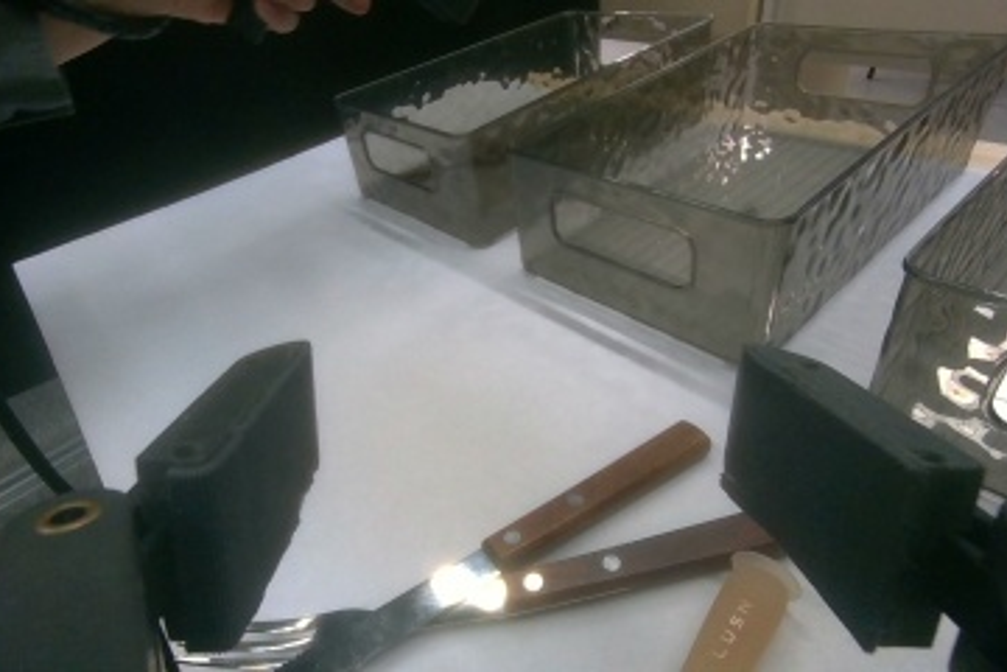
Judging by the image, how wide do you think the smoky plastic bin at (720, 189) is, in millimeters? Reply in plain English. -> Probably around 273 millimetres.
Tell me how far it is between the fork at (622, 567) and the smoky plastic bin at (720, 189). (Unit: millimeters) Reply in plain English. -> I get 293 millimetres.
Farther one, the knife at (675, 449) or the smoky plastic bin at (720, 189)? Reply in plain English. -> The smoky plastic bin is further away.
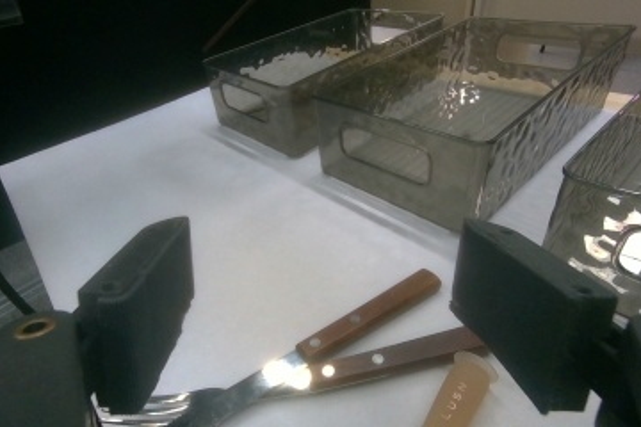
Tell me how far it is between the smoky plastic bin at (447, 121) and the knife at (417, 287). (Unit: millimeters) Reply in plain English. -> I get 241 millimetres.
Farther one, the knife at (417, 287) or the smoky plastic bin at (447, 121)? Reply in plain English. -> The smoky plastic bin is further away.
